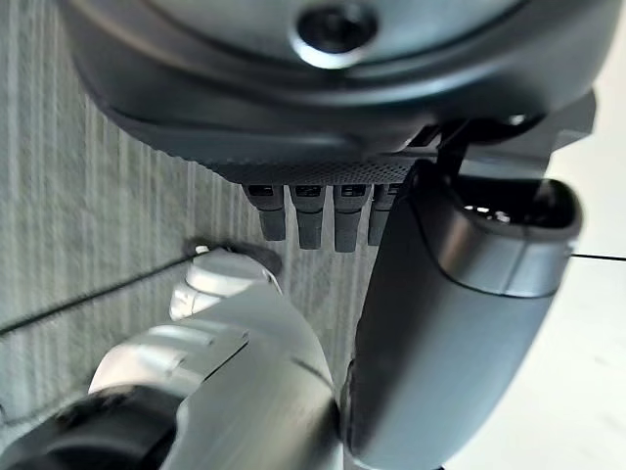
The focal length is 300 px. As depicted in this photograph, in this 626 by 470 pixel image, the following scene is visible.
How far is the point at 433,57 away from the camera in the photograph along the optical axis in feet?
0.138

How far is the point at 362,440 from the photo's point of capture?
0.081 metres

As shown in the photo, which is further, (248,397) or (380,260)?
(248,397)

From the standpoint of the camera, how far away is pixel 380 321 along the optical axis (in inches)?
2.53

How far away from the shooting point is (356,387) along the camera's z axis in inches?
3.05

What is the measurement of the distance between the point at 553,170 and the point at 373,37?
0.443m

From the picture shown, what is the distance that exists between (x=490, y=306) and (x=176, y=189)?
600mm

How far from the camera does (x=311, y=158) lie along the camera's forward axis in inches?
2.62

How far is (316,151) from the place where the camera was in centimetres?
6.2

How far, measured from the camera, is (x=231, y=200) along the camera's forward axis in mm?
565

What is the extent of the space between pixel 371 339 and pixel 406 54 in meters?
0.055

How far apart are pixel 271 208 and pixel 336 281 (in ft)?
1.681

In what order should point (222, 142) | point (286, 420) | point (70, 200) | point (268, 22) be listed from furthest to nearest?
point (70, 200), point (286, 420), point (222, 142), point (268, 22)

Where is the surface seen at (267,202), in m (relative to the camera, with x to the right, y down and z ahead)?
(-0.030, -0.022, 0.146)

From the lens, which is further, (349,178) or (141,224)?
(141,224)

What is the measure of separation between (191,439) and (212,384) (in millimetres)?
18

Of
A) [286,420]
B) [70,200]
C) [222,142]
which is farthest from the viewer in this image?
[70,200]

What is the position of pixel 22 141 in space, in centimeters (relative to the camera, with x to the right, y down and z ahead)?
(-51.1, -17.7, 48.9)

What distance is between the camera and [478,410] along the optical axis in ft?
0.218

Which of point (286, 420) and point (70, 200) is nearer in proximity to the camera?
point (286, 420)

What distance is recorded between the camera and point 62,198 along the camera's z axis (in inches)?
20.35

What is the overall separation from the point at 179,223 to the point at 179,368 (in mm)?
518

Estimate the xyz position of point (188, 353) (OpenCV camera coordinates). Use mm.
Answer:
(-53, 40, 112)
